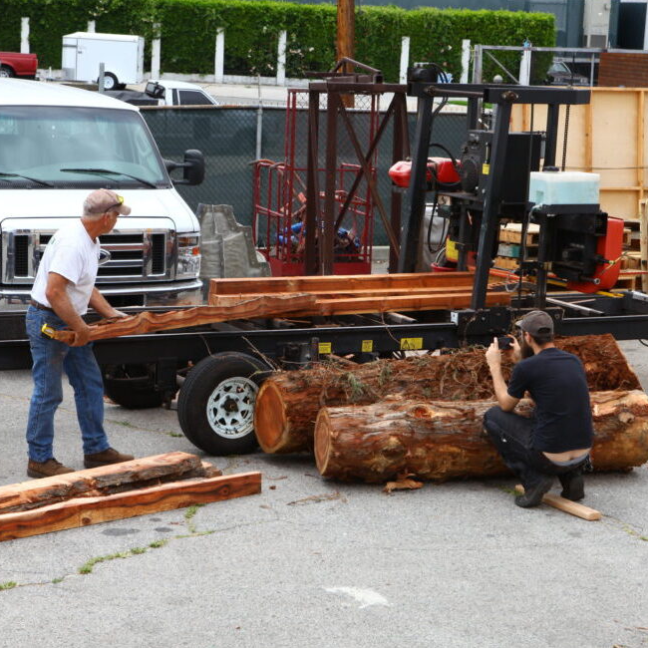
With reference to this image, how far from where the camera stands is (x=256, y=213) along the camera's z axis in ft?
53.7

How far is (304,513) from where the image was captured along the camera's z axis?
742 cm

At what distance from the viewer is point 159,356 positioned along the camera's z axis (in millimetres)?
8394

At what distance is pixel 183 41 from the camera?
151 ft

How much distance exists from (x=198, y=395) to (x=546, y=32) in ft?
148

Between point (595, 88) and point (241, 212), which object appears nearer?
point (595, 88)

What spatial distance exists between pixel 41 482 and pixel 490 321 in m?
3.78

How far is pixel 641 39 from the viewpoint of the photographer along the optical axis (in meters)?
56.8

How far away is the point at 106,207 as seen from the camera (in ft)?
24.8

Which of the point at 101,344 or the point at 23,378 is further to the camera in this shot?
the point at 23,378

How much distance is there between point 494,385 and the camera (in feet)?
25.1

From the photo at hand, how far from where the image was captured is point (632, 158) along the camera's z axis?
1503 centimetres

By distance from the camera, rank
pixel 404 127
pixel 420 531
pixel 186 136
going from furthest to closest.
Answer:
pixel 186 136 → pixel 404 127 → pixel 420 531

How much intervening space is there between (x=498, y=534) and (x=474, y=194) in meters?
3.37

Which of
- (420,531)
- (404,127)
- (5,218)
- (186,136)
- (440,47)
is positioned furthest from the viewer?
(440,47)

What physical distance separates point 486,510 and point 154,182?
16.9ft

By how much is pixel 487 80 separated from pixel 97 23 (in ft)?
48.8

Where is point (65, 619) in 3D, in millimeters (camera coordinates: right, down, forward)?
(-1214, 1387, 5725)

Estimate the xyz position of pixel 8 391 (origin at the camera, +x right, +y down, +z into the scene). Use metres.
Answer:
(-2.68, 0.57, 10.39)

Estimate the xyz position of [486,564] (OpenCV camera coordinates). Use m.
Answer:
(0.89, 1.32, 6.66)

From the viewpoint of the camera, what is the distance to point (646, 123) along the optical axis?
15.0m

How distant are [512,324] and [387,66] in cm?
3982
